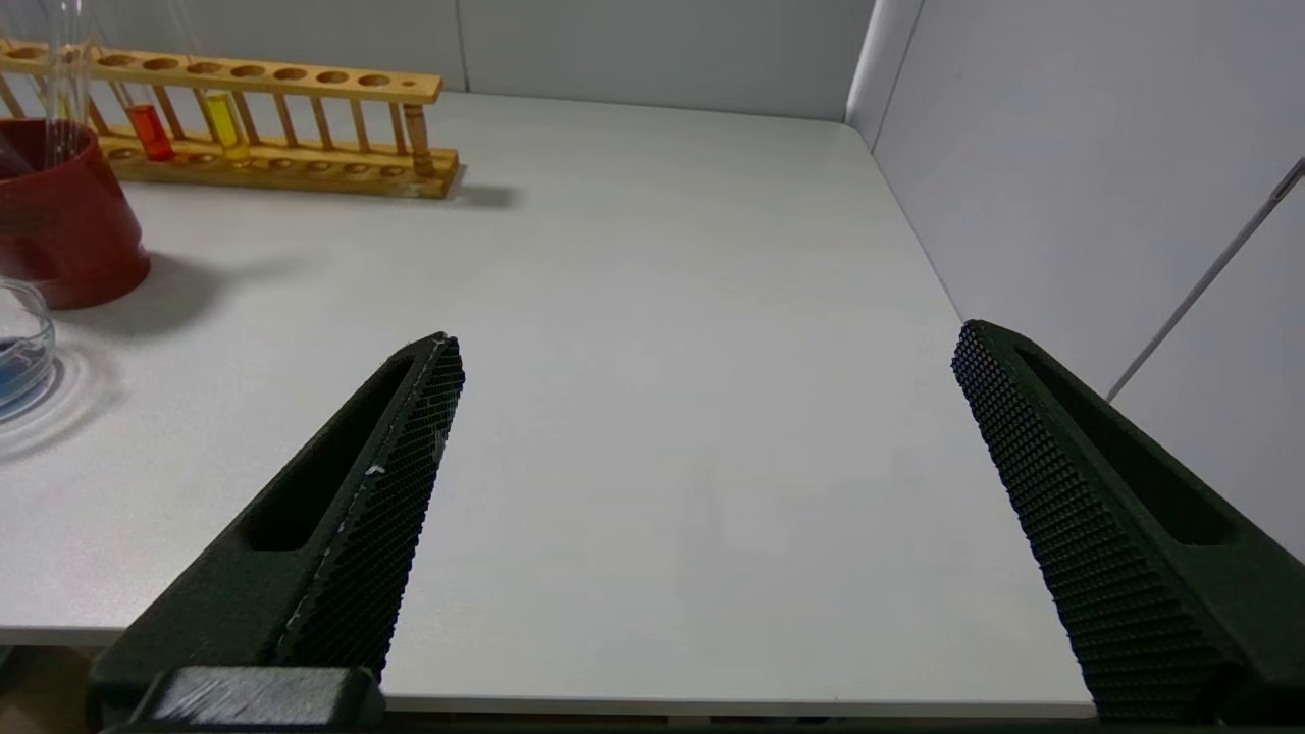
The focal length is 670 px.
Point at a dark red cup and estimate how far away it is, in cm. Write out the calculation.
Location: (69, 227)
Edges: (74, 125), (74, 307)
Size in pixels = 307 - 125 = 182 px
Physical size ~ 11.1 cm
Distance from the camera = focal length * physical size / size in pixels = 670 * 11.1 / 182 = 40.9 cm
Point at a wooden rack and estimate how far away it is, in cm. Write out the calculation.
Location: (328, 164)
Edges: (270, 187), (277, 62)
Size in pixels = sqrt((277 - 270)**2 + (187 - 62)**2) = 125 px
Physical size ~ 9.4 cm
Distance from the camera = focal length * physical size / size in pixels = 670 * 9.4 / 125 = 50.4 cm
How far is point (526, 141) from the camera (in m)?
0.623
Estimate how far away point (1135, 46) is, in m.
0.338
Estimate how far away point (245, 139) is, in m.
0.526
